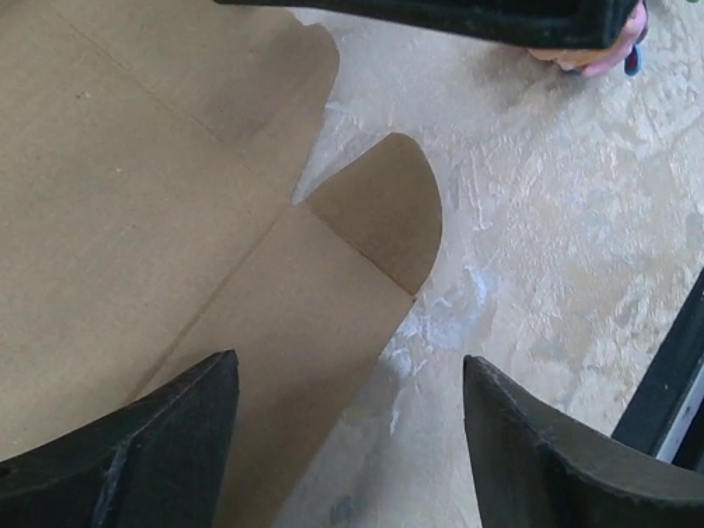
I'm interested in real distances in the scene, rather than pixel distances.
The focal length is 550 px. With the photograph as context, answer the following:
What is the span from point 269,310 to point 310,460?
1.78 inches

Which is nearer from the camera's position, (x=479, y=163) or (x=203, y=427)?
(x=203, y=427)

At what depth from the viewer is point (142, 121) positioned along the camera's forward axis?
0.156 metres

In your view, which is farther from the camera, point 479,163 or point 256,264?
point 479,163

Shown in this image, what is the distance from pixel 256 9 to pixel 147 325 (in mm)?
103

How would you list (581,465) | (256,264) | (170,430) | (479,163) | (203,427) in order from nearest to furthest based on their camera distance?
(581,465), (170,430), (203,427), (256,264), (479,163)

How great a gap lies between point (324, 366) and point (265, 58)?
0.097 meters

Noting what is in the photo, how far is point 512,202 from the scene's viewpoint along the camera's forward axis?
0.198m

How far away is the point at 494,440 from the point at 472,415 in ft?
0.082

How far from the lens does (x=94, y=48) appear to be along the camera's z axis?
0.155 metres

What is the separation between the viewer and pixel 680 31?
248 mm

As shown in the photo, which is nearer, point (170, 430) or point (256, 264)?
point (170, 430)

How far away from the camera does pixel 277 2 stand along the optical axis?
3.74 inches

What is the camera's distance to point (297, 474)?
0.512ft

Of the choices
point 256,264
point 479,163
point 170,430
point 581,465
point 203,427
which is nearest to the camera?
point 581,465

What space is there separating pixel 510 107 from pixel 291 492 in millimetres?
154

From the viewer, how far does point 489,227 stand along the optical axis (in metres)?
0.193

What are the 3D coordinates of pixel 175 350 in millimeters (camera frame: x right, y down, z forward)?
(-48, 24, 150)

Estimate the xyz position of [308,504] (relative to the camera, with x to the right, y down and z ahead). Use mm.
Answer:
(-12, 69, 156)

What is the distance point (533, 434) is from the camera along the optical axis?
0.089 m

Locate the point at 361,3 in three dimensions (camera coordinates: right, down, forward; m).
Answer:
(0.002, -0.038, 0.081)

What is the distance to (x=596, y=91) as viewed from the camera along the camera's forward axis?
0.222 metres

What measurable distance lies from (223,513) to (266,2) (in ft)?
0.414
